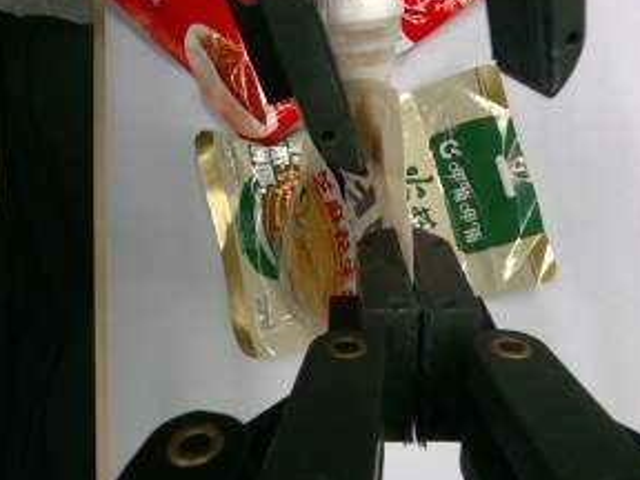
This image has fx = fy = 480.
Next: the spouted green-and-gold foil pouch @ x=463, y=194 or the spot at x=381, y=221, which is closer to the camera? The spot at x=381, y=221 is in front.
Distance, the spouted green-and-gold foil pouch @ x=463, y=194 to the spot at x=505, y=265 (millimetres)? 47 millimetres or so.
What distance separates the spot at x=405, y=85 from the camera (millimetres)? Estimated at 292 millimetres.
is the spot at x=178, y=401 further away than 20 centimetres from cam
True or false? True
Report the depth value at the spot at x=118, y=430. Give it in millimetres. Approximately 243 millimetres.
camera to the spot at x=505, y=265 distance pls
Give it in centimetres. 26.4 centimetres.
